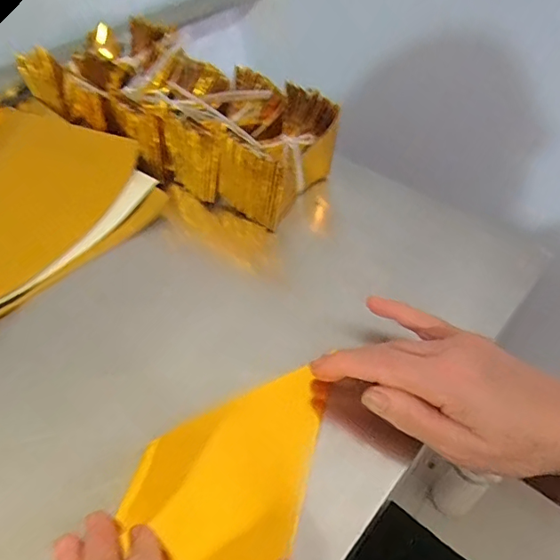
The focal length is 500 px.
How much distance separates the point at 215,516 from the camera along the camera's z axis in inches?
11.31

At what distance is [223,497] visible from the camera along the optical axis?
0.964 feet

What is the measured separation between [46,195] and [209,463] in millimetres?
452

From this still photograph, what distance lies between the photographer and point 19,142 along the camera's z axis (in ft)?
1.870

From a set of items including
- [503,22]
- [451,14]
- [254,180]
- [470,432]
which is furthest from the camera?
[451,14]

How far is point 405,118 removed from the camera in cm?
83.4

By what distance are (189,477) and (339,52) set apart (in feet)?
2.344

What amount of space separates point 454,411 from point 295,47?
74.5cm

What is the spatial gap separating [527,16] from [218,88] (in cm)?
29.5

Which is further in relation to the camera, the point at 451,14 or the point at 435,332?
the point at 451,14

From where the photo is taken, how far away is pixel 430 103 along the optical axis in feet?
2.484

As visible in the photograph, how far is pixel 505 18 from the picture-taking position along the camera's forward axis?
49.3 centimetres

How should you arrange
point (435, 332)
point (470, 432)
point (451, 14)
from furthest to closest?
point (451, 14) → point (435, 332) → point (470, 432)

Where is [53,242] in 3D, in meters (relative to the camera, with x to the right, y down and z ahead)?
(-0.287, -0.048, 0.630)

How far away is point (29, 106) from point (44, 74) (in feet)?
0.198

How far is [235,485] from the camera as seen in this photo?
29.8 centimetres

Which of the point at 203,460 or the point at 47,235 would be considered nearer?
the point at 203,460

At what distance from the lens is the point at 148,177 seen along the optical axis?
0.448m

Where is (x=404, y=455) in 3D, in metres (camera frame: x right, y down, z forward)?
(0.080, 0.113, 0.320)

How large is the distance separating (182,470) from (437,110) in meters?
0.666

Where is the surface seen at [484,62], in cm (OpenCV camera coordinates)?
(24.5, -26.0, 59.3)

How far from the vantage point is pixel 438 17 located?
1.917 feet
